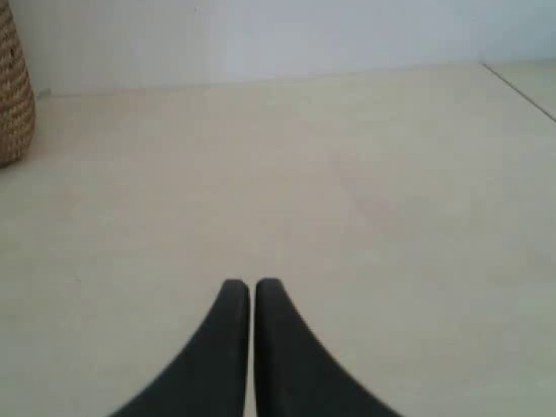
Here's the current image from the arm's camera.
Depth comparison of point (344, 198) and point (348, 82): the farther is point (348, 82).
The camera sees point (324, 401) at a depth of 71 mm.
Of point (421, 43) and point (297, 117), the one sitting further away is point (421, 43).
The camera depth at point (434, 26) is 655 mm.
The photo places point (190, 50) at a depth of 634 mm.
